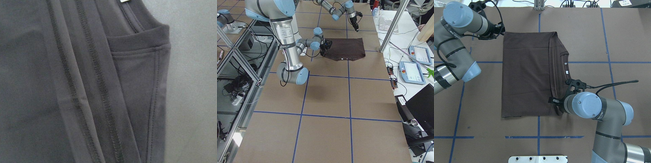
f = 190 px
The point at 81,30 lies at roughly 208 mm from the camera.
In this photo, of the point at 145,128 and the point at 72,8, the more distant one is the point at 72,8.
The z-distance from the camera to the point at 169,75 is 184 mm.
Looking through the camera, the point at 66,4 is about 218 mm away.
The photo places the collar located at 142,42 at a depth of 191 mm.
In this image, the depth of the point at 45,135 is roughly 192 mm.
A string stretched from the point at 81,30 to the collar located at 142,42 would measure 66 mm.
